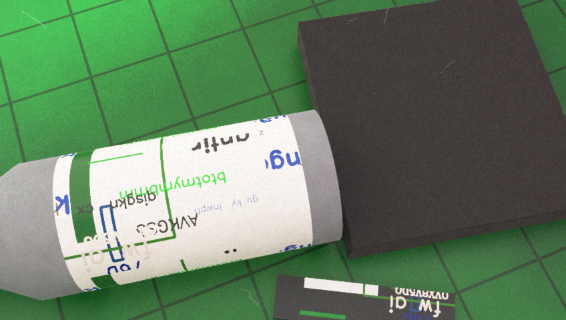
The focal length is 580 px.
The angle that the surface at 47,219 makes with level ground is 14°.
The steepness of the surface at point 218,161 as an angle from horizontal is 6°.
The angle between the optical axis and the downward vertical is 22°.
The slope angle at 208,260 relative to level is 79°.
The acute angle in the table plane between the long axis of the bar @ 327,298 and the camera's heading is 85°.
